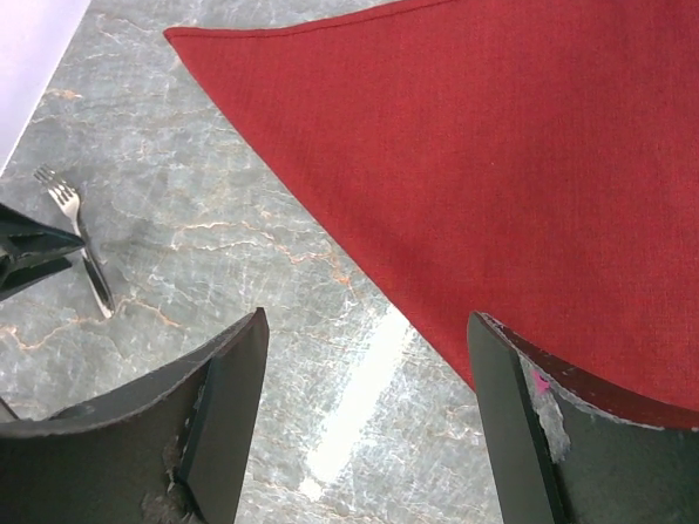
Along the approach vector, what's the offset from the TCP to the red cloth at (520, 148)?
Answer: The red cloth at (520, 148): 19.7 centimetres.
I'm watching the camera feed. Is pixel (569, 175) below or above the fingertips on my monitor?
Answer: In the picture, pixel (569, 175) is above the fingertips.
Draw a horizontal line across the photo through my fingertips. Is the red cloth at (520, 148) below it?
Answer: No.
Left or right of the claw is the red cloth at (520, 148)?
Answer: Hmm, right.
